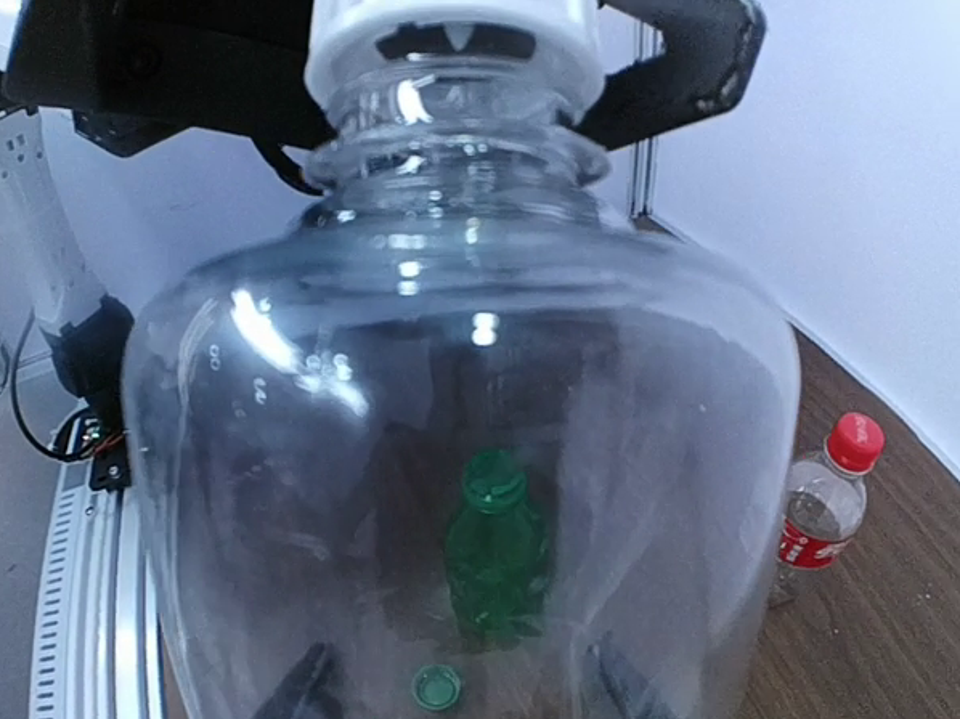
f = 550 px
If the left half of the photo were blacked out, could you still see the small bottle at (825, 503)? Yes.
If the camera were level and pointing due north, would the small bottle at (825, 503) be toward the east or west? East.
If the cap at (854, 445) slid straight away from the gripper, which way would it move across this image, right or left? Right.
